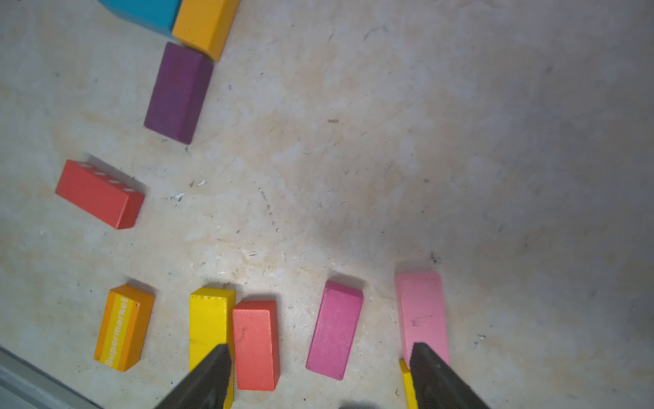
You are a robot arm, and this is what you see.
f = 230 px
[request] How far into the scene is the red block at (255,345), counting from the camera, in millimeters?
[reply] Maybe 167 mm.
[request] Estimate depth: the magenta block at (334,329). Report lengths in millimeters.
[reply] 161 mm or so.
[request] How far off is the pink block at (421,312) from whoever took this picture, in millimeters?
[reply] 154 mm, roughly.
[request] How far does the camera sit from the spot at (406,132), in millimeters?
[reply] Its depth is about 160 mm.
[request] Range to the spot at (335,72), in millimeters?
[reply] Looks like 161 mm.
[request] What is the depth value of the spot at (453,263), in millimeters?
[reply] It's roughly 163 mm from the lens.
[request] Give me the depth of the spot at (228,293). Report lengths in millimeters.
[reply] 172 mm from the camera.
